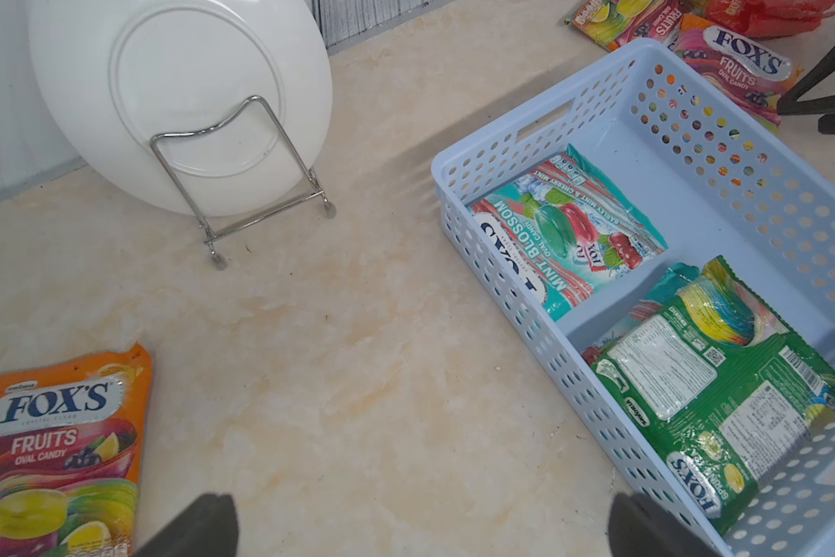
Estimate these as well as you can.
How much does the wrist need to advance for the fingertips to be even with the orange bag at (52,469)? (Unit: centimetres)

14.3

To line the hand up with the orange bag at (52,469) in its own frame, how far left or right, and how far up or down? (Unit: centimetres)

left: 26.2 and down: 16.6

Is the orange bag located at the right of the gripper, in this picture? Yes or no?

no

